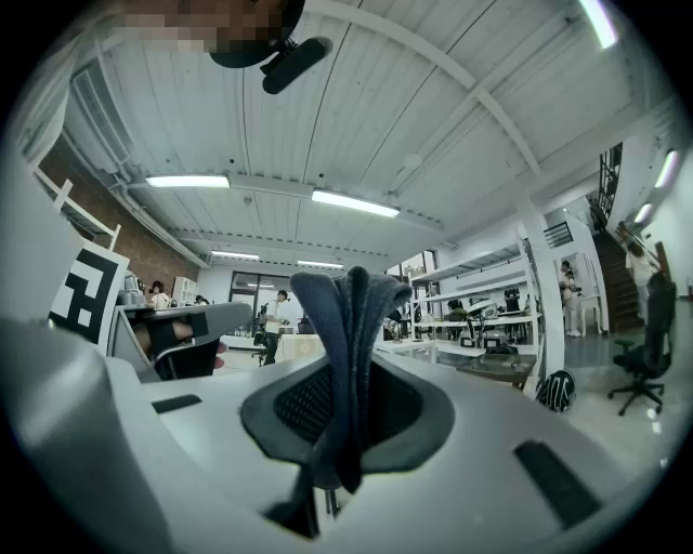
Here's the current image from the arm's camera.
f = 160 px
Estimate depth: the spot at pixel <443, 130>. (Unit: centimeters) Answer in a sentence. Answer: The camera is separated from the spot at pixel <443, 130> by 124 centimeters.
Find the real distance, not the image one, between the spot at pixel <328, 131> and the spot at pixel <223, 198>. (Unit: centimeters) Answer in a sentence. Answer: From the spot at pixel <328, 131> to the spot at pixel <223, 198> it is 206 centimeters.
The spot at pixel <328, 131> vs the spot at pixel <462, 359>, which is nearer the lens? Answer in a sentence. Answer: Between the spot at pixel <328, 131> and the spot at pixel <462, 359>, the one more in the foreground is the spot at pixel <328, 131>.
